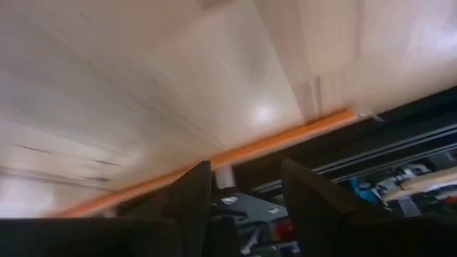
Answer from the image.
Operator: How far forward of the tool tip is the orange strip at (285, 139), along the tool axis?
Robot: 3.7 centimeters
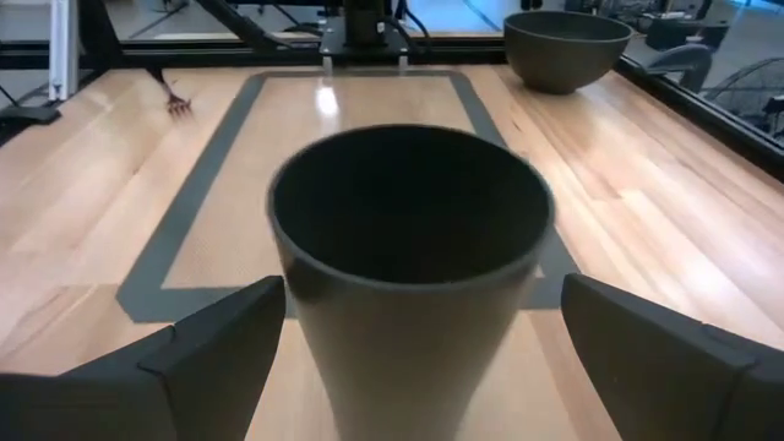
Operator: How far forward of the tool tip is the cup at (410, 265), along the tool axis?
Robot: 3.4 centimeters
